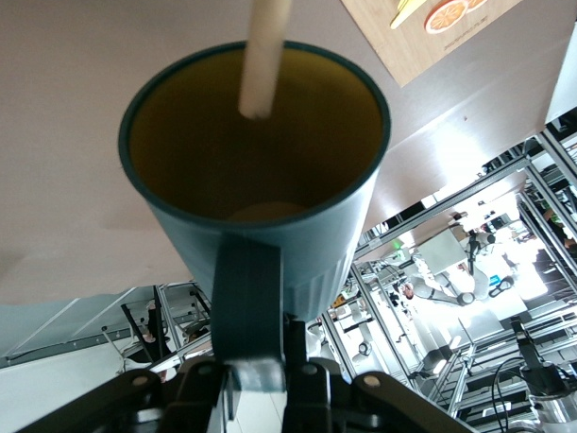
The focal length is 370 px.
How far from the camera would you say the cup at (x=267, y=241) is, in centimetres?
I'd say 9.3 centimetres.

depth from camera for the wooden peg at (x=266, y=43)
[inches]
It's roughly 4.5 inches from the lens.

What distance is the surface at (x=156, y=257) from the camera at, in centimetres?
I'd estimate 88.8 centimetres.

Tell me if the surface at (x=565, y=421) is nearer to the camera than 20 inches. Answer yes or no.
no

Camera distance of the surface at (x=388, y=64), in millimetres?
The camera is 560 millimetres from the surface at (x=388, y=64).

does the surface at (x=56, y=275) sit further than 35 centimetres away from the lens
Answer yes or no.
yes

